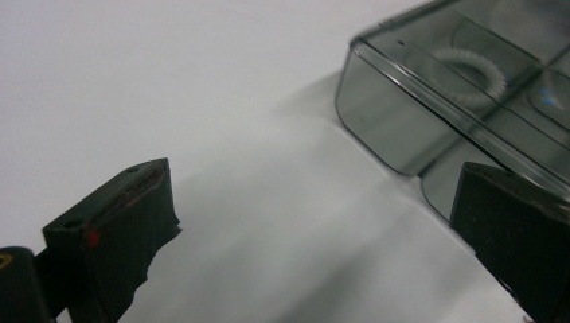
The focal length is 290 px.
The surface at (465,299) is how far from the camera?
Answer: 12.1cm
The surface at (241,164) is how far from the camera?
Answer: 14.6cm
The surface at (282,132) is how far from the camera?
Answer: 16.0cm
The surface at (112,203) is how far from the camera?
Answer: 6.3cm
